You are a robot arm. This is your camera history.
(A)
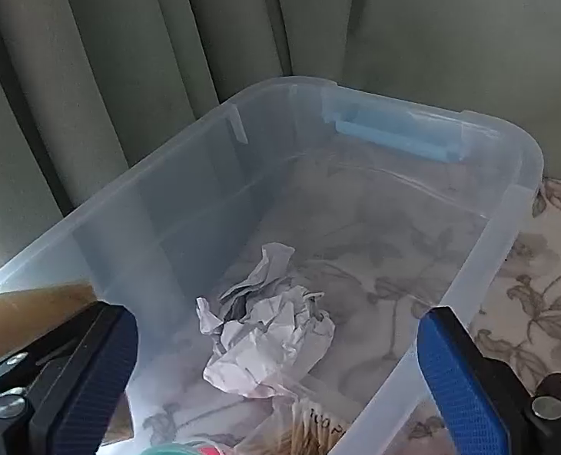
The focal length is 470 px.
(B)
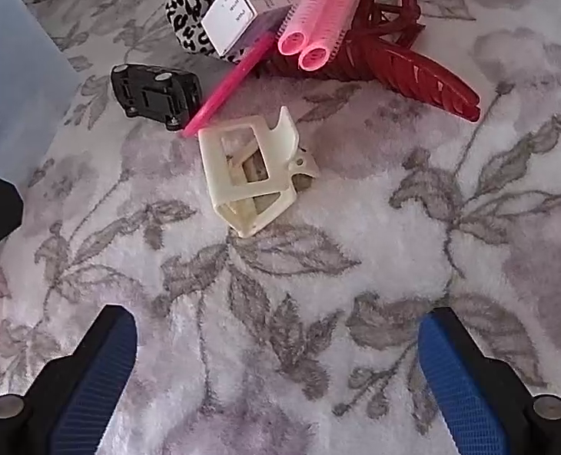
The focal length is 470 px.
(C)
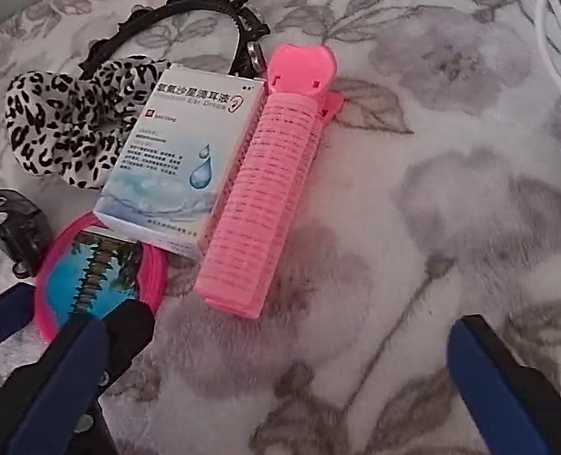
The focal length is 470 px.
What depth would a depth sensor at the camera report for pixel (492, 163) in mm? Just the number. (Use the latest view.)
160

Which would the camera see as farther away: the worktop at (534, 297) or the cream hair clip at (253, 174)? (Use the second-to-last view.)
cream hair clip

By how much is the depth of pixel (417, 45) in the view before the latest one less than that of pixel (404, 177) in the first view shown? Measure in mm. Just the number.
61

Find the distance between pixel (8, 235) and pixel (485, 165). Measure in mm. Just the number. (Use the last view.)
203

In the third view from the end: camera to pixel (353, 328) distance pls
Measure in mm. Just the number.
357

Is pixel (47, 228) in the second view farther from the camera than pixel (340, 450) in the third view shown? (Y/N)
Y.

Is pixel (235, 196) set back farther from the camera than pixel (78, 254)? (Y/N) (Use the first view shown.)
Y.

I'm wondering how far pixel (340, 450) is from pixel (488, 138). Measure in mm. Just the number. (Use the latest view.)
122

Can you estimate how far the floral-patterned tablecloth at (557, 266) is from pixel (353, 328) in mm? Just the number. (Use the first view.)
182

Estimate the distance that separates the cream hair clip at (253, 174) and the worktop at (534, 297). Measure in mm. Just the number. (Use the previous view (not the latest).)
131

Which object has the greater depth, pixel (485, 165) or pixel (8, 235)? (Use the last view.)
pixel (8, 235)

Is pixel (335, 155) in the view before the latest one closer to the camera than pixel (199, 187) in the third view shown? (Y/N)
N.

